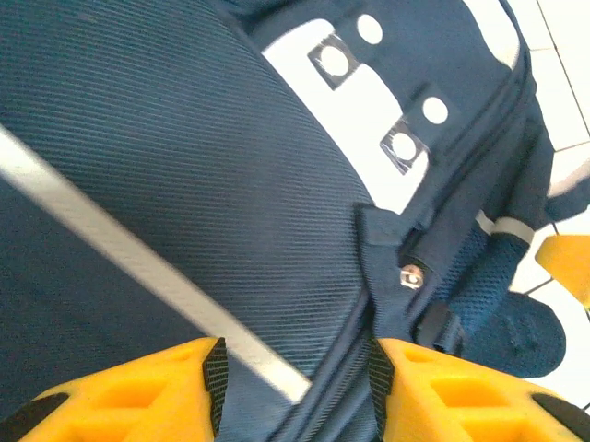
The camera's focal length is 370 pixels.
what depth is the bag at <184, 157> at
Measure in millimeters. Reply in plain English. The camera is separated from the bag at <184, 157> by 140 mm.
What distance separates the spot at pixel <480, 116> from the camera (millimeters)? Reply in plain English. The picture puts the spot at pixel <480, 116> at a depth of 233 mm.
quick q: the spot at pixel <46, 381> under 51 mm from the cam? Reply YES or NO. NO
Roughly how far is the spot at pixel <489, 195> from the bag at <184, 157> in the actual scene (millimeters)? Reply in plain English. The segment joining the spot at pixel <489, 195> and the bag at <184, 157> has a length of 196 mm.
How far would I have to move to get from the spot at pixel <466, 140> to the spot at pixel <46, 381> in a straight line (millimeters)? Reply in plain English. The distance from the spot at pixel <466, 140> to the spot at pixel <46, 381> is 240 mm.
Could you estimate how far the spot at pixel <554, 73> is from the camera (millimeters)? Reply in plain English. The range from the camera to the spot at pixel <554, 73> is 349 mm.
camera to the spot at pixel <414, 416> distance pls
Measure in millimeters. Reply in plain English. Looking through the camera, the spot at pixel <414, 416> is about 64 mm away.
